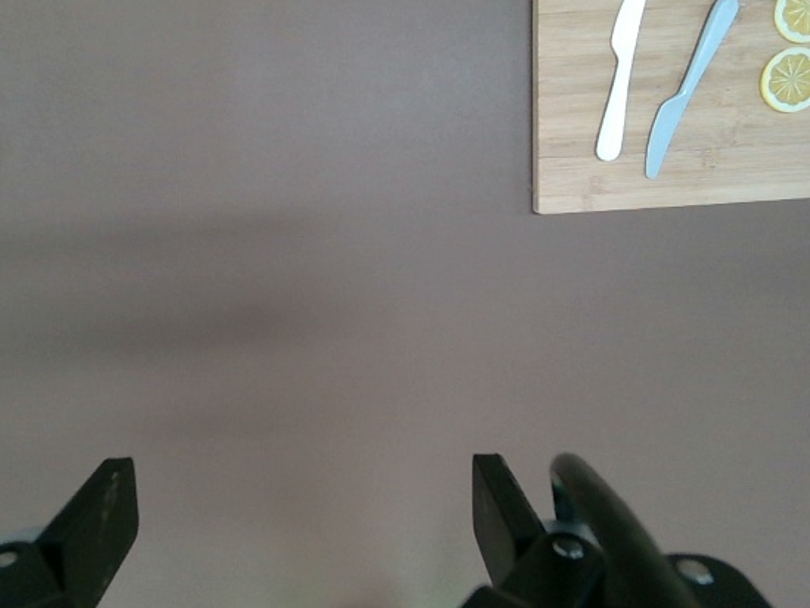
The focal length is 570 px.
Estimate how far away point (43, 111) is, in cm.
55.3
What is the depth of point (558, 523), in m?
0.114
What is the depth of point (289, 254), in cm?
58.2
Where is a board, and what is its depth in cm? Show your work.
Pixel: (722, 143)
Edges: (533, 75), (759, 75)
Apparent span = 759 − 533 = 226 px
Actual span ≈ 21.6 cm
Depth = focal length × actual span / apparent span = 570 × 21.6 / 226 = 54.5 cm
